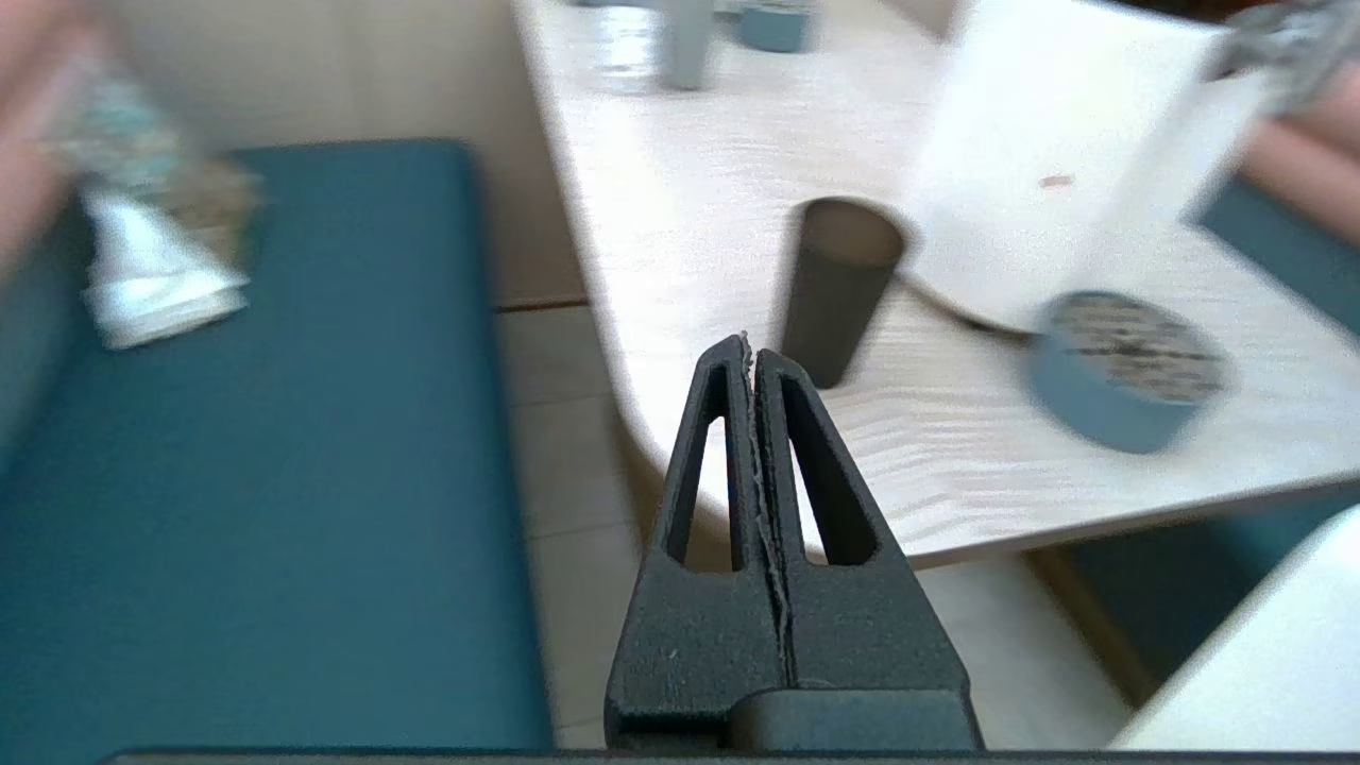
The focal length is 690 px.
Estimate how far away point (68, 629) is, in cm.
63.7
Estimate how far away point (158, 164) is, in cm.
93.2
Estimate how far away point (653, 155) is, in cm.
74.4
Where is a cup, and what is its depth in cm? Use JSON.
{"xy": [834, 287], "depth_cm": 42.4}
